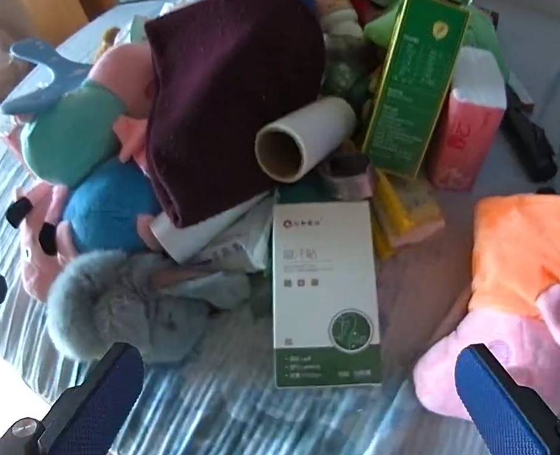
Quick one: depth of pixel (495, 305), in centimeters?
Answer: roughly 21.6 cm
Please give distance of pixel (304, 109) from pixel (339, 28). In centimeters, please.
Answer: roughly 14.4 cm
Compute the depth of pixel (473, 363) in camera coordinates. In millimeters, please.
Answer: roughly 93 mm
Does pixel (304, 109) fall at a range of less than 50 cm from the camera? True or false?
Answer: true
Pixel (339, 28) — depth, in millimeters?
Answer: roughly 360 mm
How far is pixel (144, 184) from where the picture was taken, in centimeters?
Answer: roughly 30.3 cm
